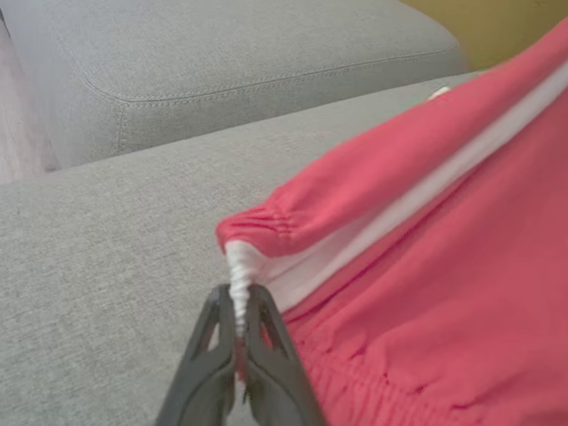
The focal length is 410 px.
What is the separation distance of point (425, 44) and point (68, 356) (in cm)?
60.6

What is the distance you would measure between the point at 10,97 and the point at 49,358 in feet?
3.774

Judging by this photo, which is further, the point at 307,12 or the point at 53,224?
the point at 307,12

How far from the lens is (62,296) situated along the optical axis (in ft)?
0.521

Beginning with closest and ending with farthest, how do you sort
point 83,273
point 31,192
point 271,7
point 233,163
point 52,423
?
point 52,423 < point 83,273 < point 31,192 < point 233,163 < point 271,7

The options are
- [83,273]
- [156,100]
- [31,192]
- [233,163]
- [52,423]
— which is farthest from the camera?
[156,100]

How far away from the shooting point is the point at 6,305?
15.2cm

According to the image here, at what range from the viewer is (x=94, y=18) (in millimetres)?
507

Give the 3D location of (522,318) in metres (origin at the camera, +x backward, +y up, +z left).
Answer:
(-0.172, -0.043, -0.097)

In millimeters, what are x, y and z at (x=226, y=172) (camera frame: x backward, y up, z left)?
(-239, 23, 33)

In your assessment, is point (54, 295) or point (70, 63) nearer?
point (54, 295)

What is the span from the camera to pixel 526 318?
17.3 centimetres

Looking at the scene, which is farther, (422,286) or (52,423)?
(422,286)

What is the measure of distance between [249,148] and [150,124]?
186 mm

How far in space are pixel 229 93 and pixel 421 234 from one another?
32.2 centimetres

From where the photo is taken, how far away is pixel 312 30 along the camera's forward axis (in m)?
0.534

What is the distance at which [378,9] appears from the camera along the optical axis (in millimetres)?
643

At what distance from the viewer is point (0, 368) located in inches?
5.17

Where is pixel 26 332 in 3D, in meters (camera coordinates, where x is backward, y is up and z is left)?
(-0.143, -0.046, 0.100)

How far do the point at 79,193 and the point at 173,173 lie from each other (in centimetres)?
5.2

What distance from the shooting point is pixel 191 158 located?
0.818ft

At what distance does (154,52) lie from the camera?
44.6 centimetres

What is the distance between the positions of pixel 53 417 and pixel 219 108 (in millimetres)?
364
